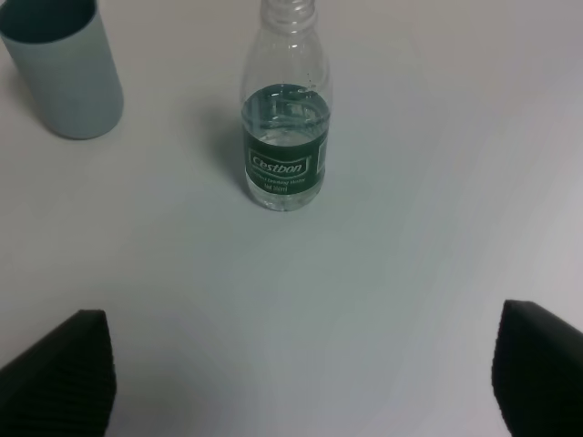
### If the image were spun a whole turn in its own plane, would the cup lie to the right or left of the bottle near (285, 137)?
left

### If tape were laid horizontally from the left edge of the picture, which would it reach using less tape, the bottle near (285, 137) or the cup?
the cup

